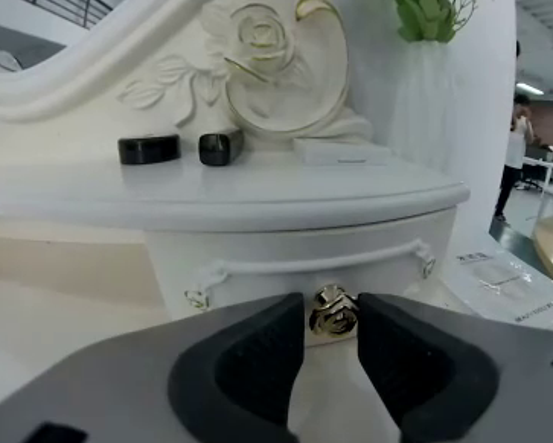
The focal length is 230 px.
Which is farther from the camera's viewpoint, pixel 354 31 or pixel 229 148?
pixel 354 31

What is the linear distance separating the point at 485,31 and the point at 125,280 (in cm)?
53.6

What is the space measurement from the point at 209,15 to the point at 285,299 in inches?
8.86

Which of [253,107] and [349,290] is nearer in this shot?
[349,290]

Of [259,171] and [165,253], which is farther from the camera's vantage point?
[259,171]

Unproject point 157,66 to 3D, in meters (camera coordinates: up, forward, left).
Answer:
(0.130, 0.171, 0.112)

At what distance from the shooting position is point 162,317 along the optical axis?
156mm

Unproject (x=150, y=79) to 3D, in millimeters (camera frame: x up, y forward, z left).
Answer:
(119, 176, 119)

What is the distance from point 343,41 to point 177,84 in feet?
0.509

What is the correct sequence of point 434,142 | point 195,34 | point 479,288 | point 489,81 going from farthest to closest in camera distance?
point 489,81
point 434,142
point 195,34
point 479,288

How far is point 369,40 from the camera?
0.599 ft

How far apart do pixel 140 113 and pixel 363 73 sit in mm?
229

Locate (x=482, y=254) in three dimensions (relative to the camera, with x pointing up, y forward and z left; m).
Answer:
(-0.042, 0.173, -0.199)

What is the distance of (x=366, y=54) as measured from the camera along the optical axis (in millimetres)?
194

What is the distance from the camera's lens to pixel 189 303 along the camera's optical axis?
0.414 feet

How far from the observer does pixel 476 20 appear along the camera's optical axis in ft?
0.558

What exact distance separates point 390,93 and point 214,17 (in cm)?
18.6

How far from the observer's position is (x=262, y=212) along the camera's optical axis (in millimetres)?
92

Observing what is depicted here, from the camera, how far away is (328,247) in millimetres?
106

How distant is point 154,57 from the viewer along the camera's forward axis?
0.167 metres

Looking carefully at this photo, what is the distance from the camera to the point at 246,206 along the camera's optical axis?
0.093 metres

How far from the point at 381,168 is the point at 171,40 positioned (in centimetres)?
20.7

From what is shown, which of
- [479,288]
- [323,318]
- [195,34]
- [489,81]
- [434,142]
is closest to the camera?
[323,318]
